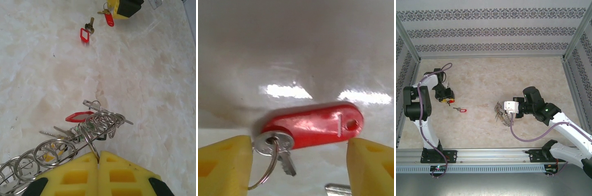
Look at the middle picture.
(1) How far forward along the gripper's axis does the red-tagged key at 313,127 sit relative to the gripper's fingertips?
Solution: 11 mm
